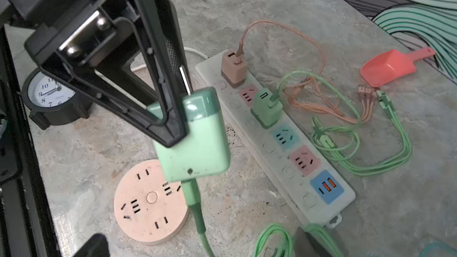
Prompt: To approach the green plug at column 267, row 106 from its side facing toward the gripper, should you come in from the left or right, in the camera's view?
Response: left

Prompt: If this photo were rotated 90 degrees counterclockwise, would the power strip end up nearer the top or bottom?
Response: top

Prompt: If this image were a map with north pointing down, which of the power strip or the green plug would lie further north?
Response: the power strip

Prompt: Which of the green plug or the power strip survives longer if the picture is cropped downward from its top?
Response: the power strip

